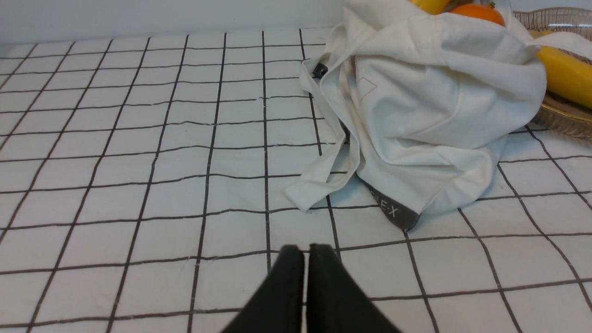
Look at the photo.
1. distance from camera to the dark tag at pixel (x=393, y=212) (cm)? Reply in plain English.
About 29.5 cm from the camera.
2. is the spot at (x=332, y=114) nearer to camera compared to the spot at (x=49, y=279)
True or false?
false
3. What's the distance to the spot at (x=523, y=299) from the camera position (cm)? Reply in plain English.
About 25.6 cm from the camera.
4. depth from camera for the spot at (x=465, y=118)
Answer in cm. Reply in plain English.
The camera is 30.2 cm from the spot at (x=465, y=118).
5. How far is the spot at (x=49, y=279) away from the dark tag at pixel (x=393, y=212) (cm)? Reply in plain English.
Best guess: 23.1 cm.
